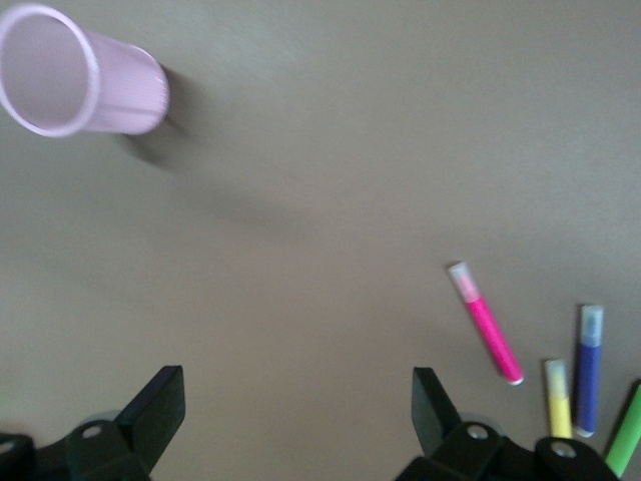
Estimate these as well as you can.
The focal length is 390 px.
Prompt: How far must I push the gripper forward so the fingertips line up with the pink marker (cm)?
Response: 19.8 centimeters

Prompt: How far left or right of the fingertips is the pink cup (cm)?
Response: left 22.1 centimeters

Prompt: Is the gripper to the left of the pink marker in the image? Write 1 for yes and 0 for no.
Response: 1

Prompt: Determine if the end effector, advanced 10 centimeters along its pointing direction, would still be short of the pink cup. Write 1 for yes and 0 for no.
Response: 1

